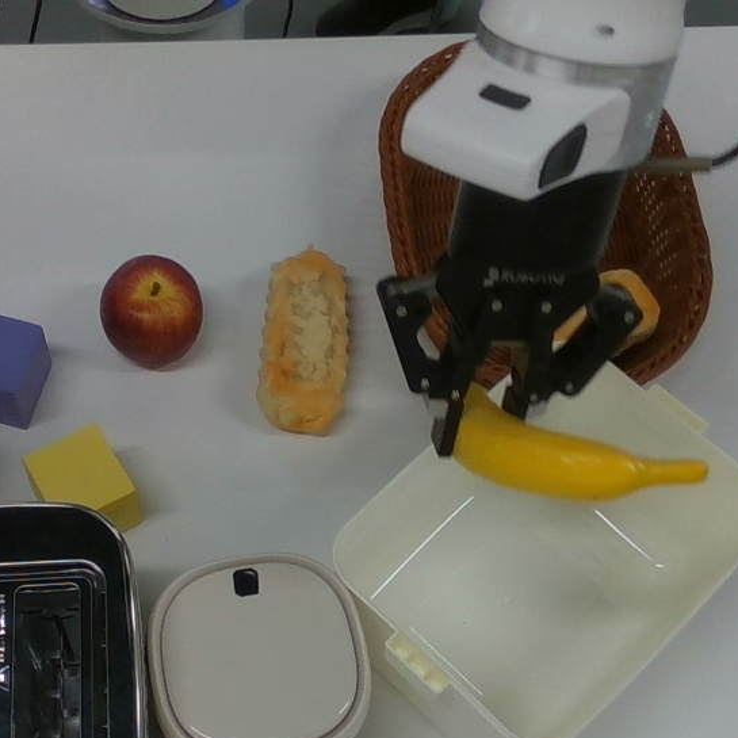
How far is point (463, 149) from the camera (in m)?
0.493
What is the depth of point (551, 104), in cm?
49.6
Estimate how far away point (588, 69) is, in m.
0.497
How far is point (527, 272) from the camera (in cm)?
56.5
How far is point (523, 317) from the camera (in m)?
0.610
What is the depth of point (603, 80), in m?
0.500
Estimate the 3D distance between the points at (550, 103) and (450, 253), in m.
0.107
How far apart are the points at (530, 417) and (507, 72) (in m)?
0.205
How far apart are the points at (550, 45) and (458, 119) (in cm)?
4.9
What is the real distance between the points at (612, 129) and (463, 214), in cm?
8.6
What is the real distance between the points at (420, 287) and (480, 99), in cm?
11.6
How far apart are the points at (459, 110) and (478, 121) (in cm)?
1.1
